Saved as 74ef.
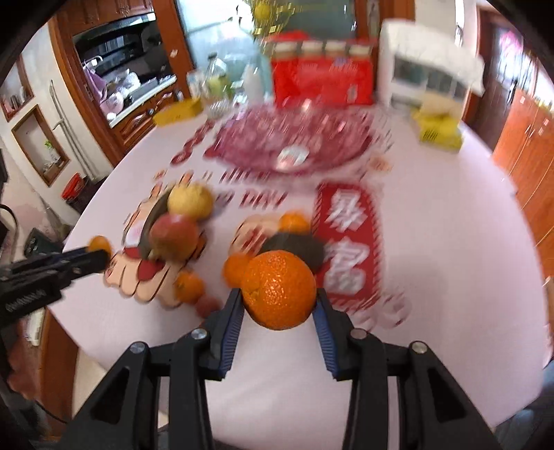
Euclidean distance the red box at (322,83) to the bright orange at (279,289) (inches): 22.3
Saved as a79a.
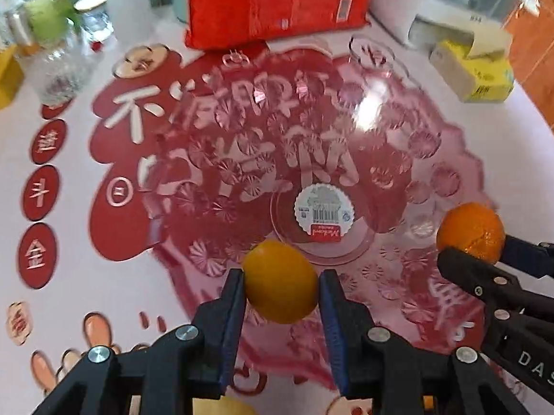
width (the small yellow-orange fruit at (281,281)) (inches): 1.4
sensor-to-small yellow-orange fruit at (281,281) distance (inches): 4.3
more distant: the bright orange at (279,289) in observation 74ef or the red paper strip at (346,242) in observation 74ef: red paper strip
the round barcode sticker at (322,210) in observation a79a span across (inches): 2.1
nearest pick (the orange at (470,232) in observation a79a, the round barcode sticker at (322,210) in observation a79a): orange
